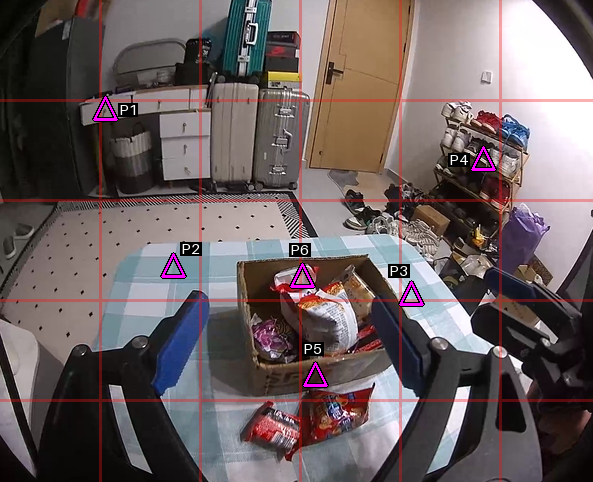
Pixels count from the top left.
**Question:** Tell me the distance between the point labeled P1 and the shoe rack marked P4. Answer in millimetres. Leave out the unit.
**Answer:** 3021

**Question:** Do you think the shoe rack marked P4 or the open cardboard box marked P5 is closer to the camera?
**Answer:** open cardboard box

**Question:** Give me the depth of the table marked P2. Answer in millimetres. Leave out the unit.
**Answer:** 481

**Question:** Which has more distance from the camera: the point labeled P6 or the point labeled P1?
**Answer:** point labeled P1

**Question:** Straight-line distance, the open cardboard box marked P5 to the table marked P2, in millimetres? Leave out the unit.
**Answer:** 390

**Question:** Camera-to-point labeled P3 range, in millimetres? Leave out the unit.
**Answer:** 534

